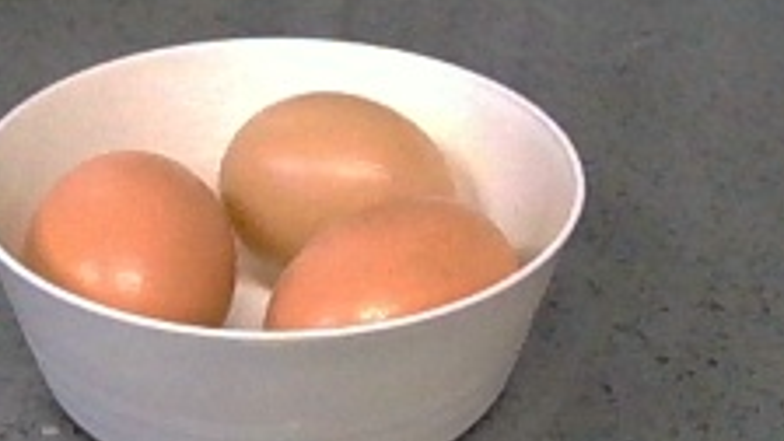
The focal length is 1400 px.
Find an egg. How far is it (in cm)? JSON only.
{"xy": [127, 232], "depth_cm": 26.3}
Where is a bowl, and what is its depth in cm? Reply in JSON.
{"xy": [236, 407], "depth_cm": 23.6}
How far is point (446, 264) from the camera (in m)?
0.25
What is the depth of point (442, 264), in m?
0.25
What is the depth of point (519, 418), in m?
0.28
